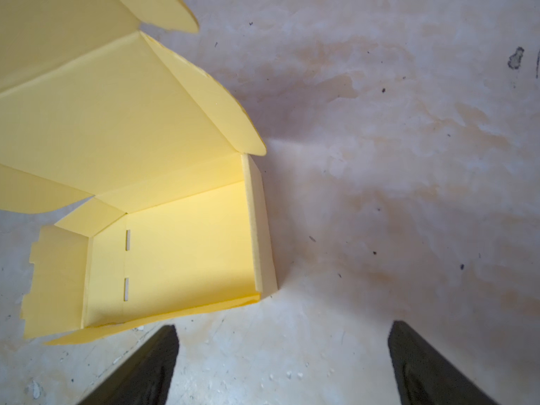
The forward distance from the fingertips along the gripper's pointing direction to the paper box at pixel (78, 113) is 2.8 in.
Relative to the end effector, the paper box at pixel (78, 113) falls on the left.
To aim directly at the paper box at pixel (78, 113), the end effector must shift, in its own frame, up.
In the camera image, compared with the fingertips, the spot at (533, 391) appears lower.
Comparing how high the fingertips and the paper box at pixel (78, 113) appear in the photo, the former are lower.
